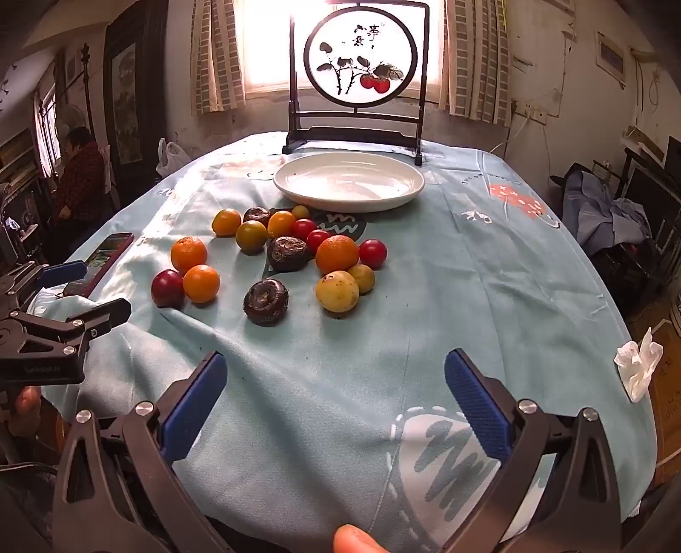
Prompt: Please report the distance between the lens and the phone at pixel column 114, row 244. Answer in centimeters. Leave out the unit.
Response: 32

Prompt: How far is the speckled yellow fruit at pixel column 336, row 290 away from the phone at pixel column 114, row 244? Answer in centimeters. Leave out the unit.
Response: 40

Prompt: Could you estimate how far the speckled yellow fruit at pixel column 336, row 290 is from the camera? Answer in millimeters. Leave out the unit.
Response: 221

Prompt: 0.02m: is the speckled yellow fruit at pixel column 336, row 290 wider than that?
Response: Yes

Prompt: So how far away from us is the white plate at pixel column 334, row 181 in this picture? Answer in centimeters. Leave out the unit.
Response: 46

